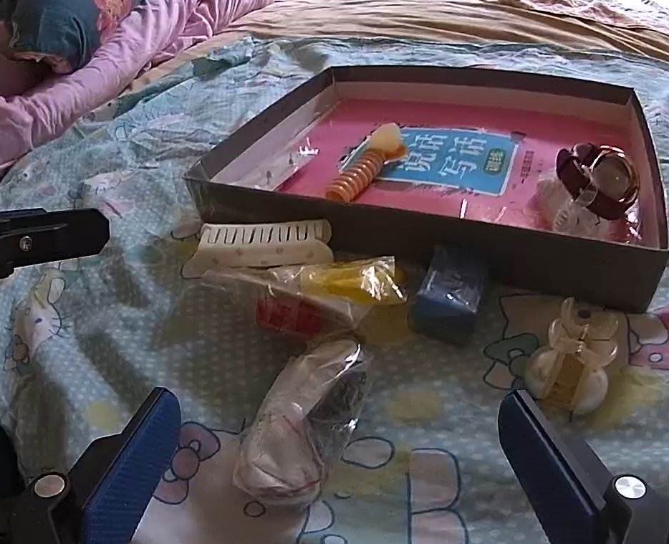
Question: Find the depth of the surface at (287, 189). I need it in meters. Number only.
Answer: 0.321

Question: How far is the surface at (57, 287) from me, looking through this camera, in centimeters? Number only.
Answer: 28.9

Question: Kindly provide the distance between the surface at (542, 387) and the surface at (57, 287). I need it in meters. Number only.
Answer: 0.325

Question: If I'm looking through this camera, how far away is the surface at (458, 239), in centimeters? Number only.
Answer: 21.0

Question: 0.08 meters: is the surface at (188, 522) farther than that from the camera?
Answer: yes

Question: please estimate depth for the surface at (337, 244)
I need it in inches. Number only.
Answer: 10.1

